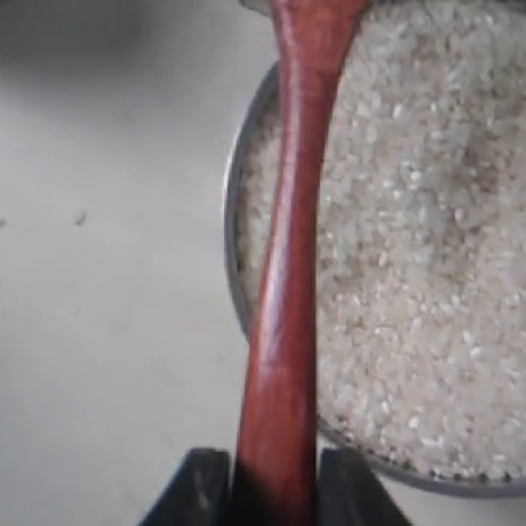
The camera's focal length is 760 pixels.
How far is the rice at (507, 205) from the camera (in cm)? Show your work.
Real span ≈ 12.8 cm
Endpoints: (499, 479), (514, 7)
Apparent span = √((514 − 499)² + (479 − 7)²) = 472 px
Distance from the camera = focal length × real span / apparent span = 760 × 12.8 / 472 = 20.6 cm
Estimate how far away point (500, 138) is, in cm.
21.9
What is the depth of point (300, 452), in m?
0.11
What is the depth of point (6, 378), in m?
0.26
